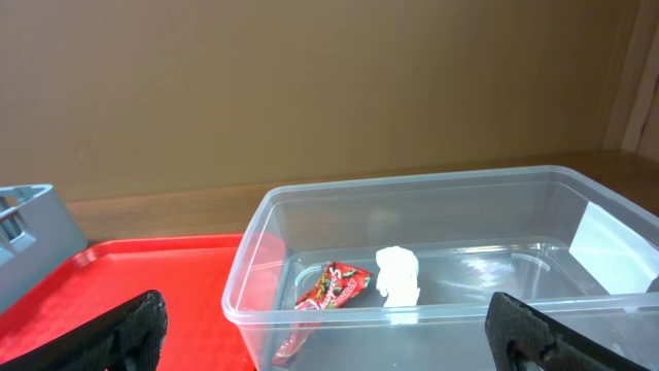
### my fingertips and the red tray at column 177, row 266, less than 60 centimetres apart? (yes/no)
yes

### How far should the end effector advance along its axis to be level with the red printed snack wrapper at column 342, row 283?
20.2 centimetres

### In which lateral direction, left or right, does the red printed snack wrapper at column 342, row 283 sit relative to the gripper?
right

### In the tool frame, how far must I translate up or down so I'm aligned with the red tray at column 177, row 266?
20.0 centimetres down

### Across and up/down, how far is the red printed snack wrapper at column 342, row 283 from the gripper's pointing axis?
1.5 centimetres right, 16.8 centimetres down

